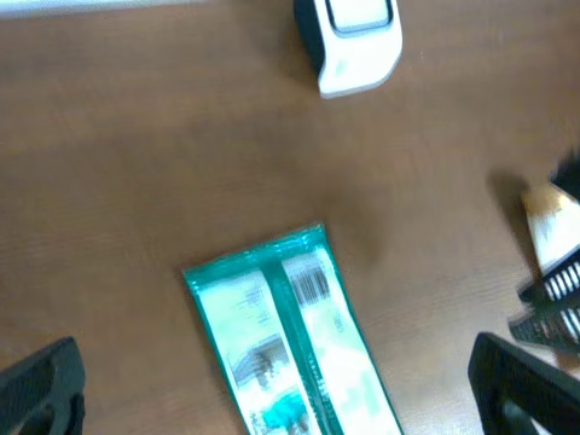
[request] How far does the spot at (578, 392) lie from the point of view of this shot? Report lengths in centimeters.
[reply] 6.6cm
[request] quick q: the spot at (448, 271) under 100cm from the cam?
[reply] yes
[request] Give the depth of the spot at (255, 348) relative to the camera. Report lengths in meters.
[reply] 0.338m
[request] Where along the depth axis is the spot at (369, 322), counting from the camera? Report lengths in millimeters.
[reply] 391mm
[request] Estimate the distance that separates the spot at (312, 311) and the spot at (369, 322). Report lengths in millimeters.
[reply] 67mm
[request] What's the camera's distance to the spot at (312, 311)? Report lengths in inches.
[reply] 14.2in
